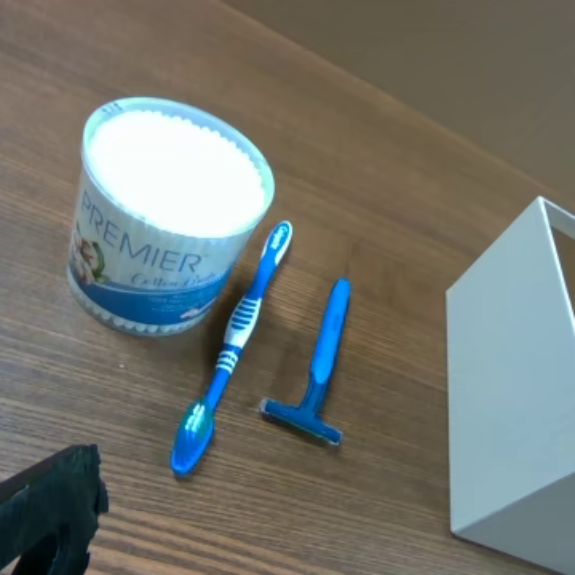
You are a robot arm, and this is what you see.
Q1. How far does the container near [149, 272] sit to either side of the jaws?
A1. Left by 86 millimetres

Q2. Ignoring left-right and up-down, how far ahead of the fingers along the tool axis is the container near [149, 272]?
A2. 127 millimetres

